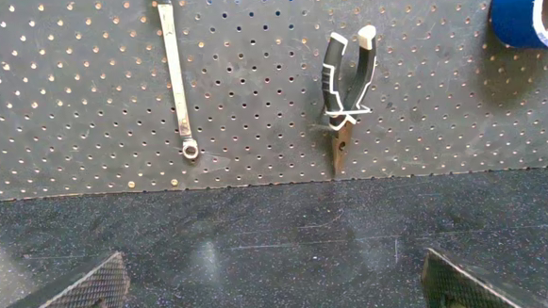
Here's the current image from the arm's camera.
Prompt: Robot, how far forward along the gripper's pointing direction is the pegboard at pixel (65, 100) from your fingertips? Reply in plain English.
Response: Estimated 23.0 cm.

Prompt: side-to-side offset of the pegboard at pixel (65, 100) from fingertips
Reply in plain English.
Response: Maybe 22.9 cm left.

